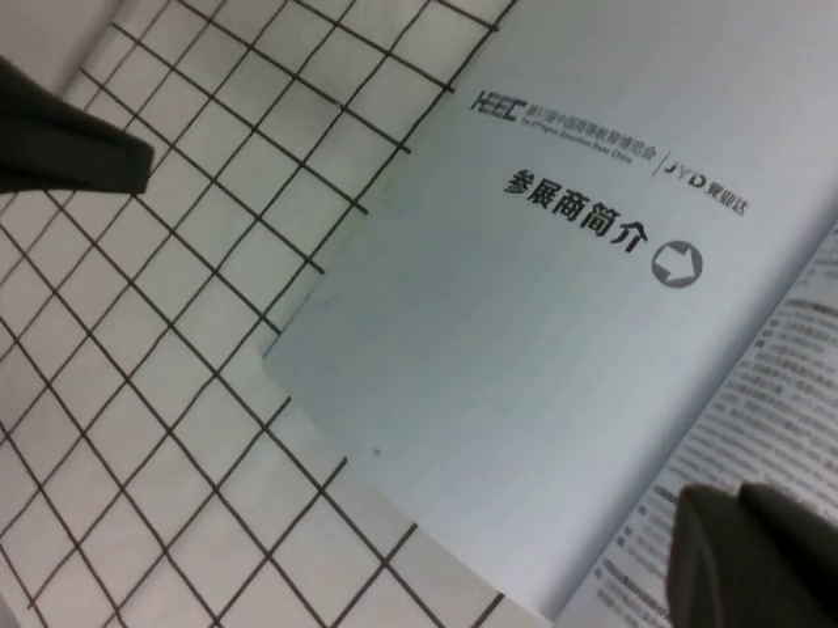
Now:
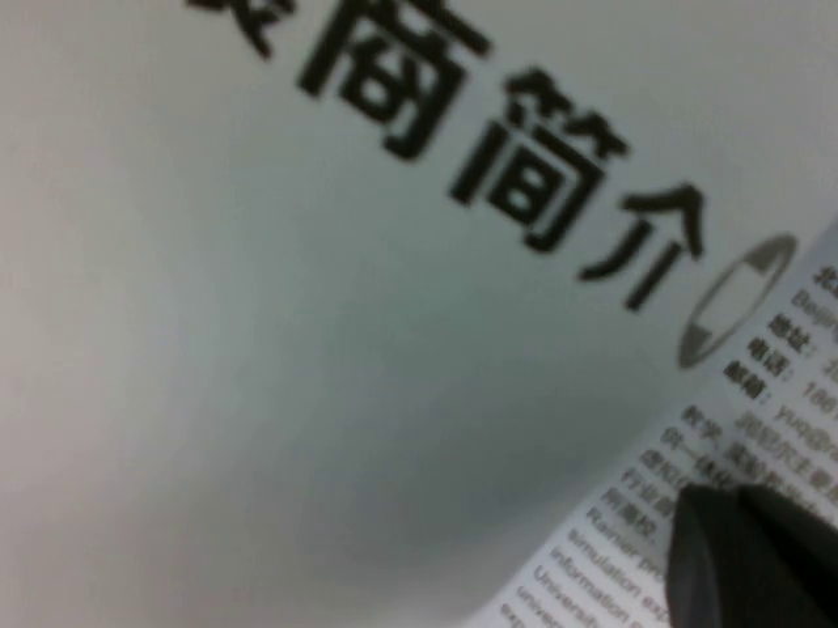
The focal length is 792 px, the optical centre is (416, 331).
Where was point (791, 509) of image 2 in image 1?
on the gripper
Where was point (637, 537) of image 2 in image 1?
[760, 461]
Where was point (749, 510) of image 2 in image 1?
on the gripper
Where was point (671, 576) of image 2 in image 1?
on the gripper
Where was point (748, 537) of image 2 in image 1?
on the gripper
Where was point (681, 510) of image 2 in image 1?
on the gripper
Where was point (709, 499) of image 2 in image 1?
on the gripper
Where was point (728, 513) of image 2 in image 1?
on the gripper
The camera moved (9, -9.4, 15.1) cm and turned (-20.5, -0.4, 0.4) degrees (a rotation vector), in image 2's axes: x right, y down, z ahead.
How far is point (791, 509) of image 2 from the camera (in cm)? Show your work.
In image 1: it moves with the camera, so can't triangulate
Estimated depth ~ 10.6 cm
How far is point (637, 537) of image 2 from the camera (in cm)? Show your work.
In image 1: (760, 461)
Lens distortion: small
Corrected for the turn = (760, 461) rotated by (20.5, 0.4, -0.4) degrees = (769, 172)
Parallax in y = 172 - 537 = -365 px
Pixels from centre = 172 - 331 = -159 px
Depth = (focal length * move down - pixels from centre * move ahead) / parallax = (792 * (-9.4) - (-159) * 15.1) / (-365) = (-7444.8 - (-2400.9)) / (-365) = -5043.9 / (-365) = 13.8 cm
